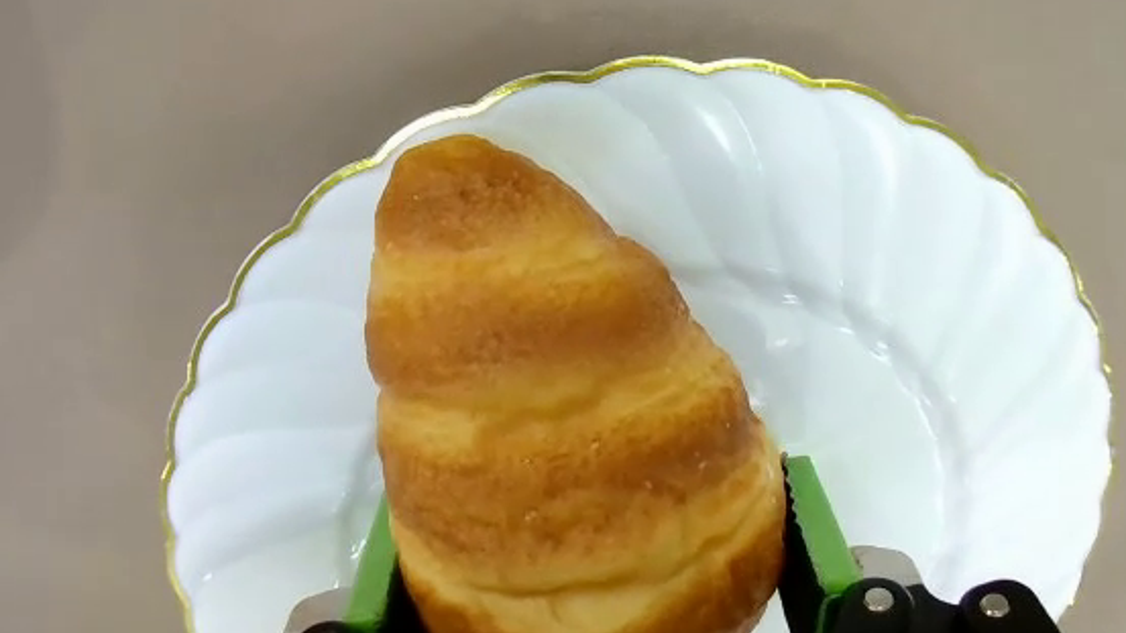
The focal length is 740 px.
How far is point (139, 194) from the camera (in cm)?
14.1
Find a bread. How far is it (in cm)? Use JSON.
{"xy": [569, 456], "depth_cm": 10.4}
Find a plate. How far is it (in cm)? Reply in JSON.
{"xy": [947, 332], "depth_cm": 13.7}
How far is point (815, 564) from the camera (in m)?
0.106
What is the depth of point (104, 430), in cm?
15.6
